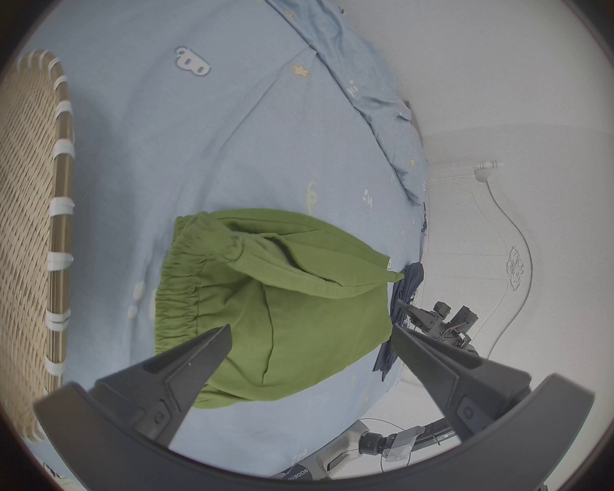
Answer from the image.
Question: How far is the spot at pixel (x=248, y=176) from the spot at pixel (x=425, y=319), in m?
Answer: Just about 0.502 m.

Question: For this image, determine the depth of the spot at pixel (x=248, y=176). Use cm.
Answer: 18.4 cm.

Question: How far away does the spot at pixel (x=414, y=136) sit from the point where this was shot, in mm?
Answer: I'd say 577 mm.

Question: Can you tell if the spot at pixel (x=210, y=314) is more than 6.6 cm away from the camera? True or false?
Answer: true

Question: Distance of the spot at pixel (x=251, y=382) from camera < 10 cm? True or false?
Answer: false

